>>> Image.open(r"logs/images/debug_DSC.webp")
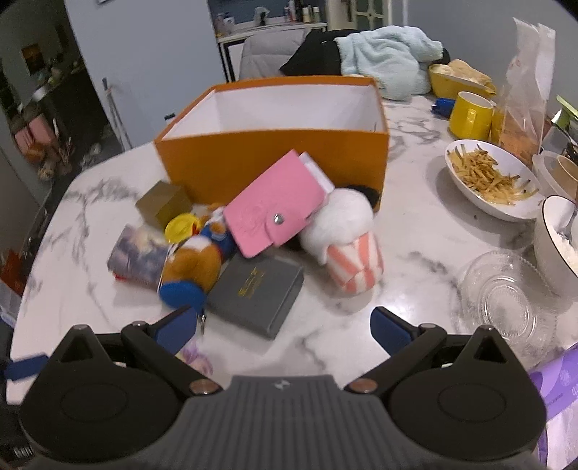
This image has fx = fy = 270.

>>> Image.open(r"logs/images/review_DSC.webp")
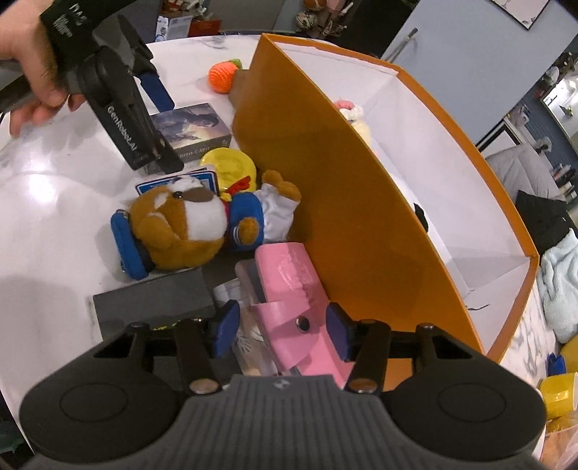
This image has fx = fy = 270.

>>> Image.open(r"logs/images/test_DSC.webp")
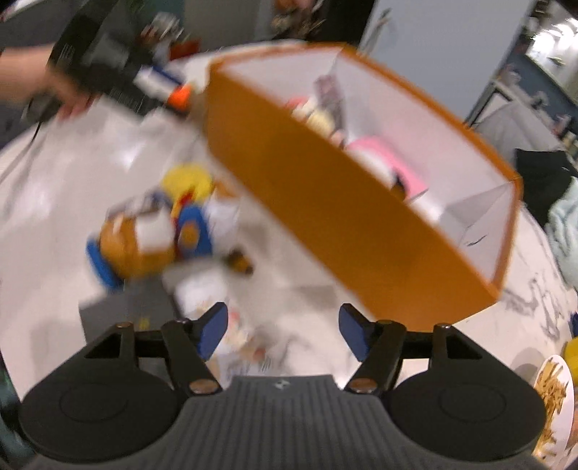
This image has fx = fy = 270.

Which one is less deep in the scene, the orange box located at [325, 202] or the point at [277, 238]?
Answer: orange box located at [325, 202]
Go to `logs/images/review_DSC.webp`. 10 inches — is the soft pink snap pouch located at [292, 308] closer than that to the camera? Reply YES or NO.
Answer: YES
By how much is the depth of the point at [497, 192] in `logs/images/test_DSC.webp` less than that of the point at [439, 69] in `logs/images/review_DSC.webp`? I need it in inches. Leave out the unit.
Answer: 41.3
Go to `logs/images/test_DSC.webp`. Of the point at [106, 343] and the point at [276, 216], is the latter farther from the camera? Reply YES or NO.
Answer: YES
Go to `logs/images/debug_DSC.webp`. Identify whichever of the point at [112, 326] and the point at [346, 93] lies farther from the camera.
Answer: point at [346, 93]
